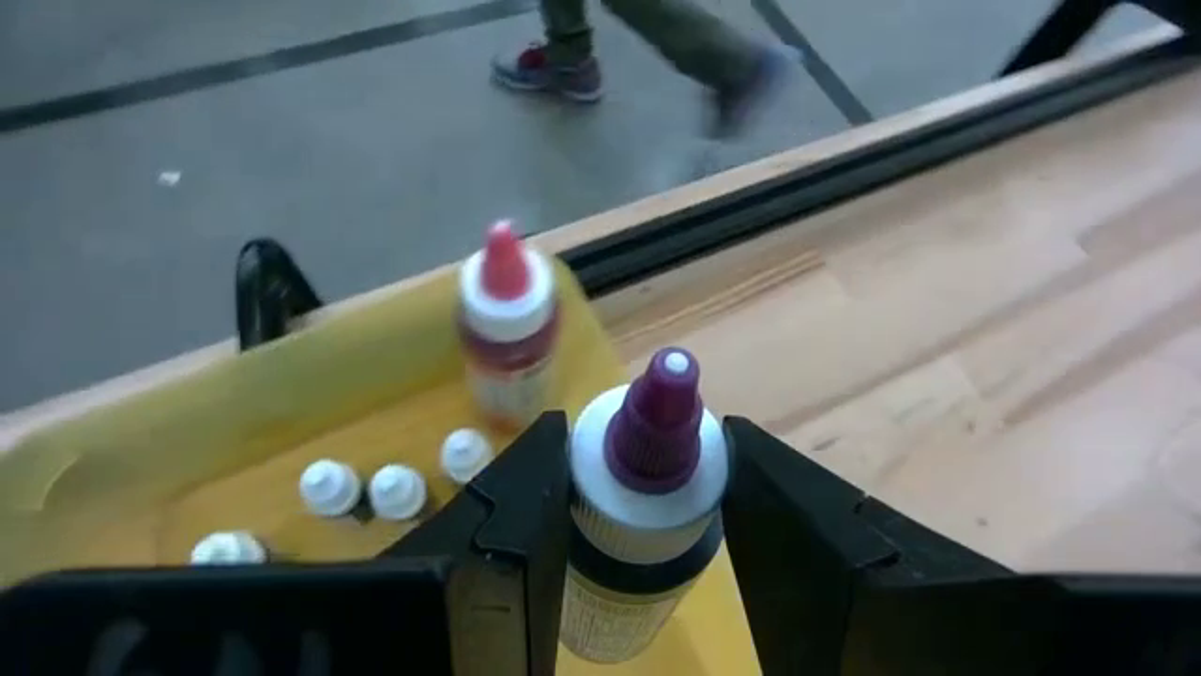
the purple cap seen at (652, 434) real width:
1.2 cm.
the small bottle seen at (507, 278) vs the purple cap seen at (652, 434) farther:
The small bottle.
